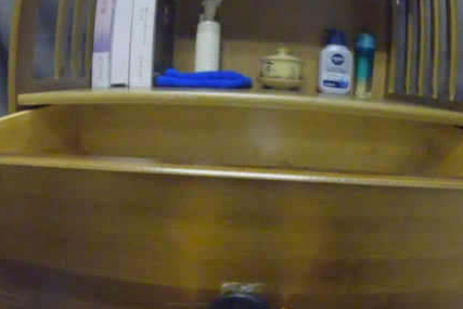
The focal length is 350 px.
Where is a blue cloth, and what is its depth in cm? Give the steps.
Position in the image: (203, 78)
Edges: (155, 78), (252, 79)
Size in pixels = √((252 - 155)² + (79 - 78)²) = 97 px
Real size ≈ 15.1 cm
Distance = focal length · real size / size in pixels = 350 · 15.1 / 97 = 54.5 cm
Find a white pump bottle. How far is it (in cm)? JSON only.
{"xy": [208, 34], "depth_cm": 58.1}
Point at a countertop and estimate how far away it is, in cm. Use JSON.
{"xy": [254, 100], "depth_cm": 32.1}
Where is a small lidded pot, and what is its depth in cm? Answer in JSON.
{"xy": [282, 68], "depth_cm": 56.7}
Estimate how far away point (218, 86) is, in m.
0.509
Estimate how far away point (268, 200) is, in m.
0.130
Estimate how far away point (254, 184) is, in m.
0.129
